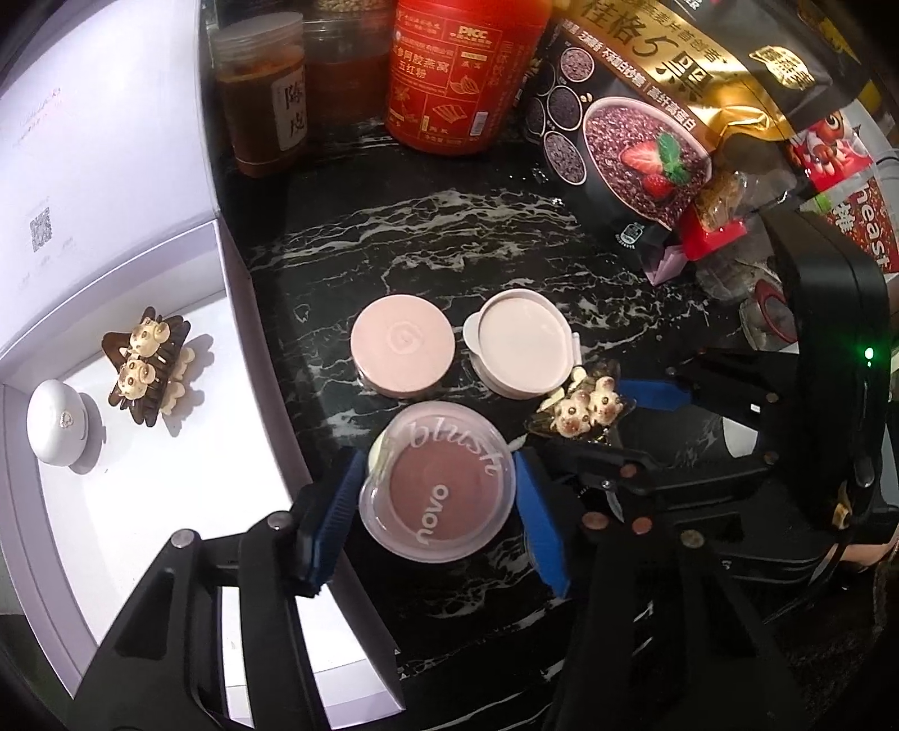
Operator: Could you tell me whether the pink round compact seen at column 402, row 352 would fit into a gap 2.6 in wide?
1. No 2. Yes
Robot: 2
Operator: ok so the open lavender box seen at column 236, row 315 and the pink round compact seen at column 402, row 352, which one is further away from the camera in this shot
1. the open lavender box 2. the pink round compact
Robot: 2
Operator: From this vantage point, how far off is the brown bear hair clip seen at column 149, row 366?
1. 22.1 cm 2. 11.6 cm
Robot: 2
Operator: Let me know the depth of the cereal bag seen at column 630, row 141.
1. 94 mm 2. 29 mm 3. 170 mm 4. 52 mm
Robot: 3
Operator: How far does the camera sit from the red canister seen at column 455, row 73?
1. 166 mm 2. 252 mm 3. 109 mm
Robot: 1
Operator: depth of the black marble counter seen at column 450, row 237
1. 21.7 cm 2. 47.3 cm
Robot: 1
